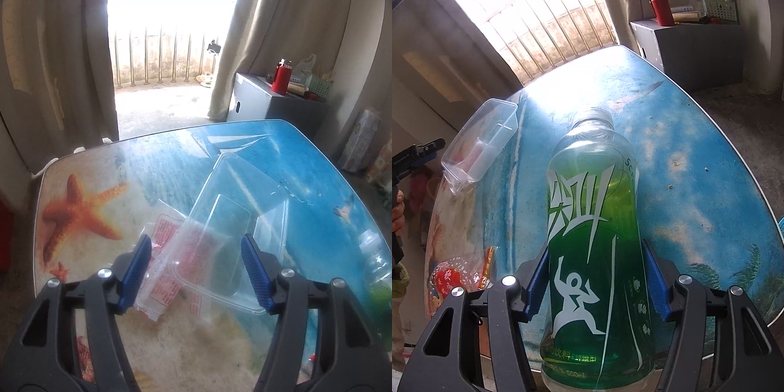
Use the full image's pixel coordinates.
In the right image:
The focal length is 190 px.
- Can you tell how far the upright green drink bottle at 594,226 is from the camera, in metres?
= 0.101
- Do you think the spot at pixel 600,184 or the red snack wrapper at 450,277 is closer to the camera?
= spot at pixel 600,184
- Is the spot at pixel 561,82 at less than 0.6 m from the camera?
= Yes.
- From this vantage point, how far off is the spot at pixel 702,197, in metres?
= 0.137
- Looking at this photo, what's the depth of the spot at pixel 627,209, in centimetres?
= 11.0
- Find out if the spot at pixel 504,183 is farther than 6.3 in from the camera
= Yes.
